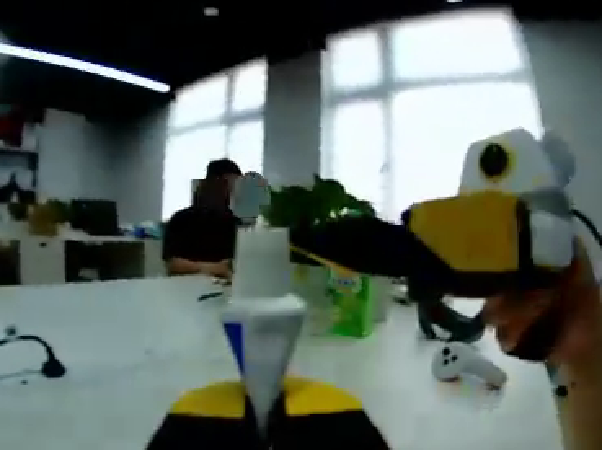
<question>If you measured straight from the surface at (162,356) to the surface at (501,442) with a ruler, what would you get? (Unit: cm) Use a full sentence.</question>
<answer>The distance of the surface at (162,356) from the surface at (501,442) is about 49.9 cm.</answer>
<question>For this image, determine the depth of the surface at (113,62). (Unit: cm) Use a full sentence.</question>
<answer>From the lens, the surface at (113,62) is about 338.6 cm away.</answer>
<question>The surface at (379,344) is further than the surface at (162,356) by how much? (Unit: cm) Use a full sentence.</question>
<answer>The surface at (379,344) is more remote from the camera than the surface at (162,356) by 15.4 cm.</answer>
<question>Checking: how far is the surface at (503,121) from my camera right now? (Unit: cm) Use a full sentence.</question>
<answer>The camera sees the surface at (503,121) at a depth of 198.4 cm.</answer>
<question>From this vantage point, how far off is the surface at (501,442)? (Unit: cm) Use a full sentence.</question>
<answer>Looking through the camera, the surface at (501,442) is about 27.7 cm away.</answer>
<question>Distance of the surface at (467,441) from the lens? (Unit: cm) Use a full sentence.</question>
<answer>The distance from the camera to the surface at (467,441) is 29.4 cm.</answer>
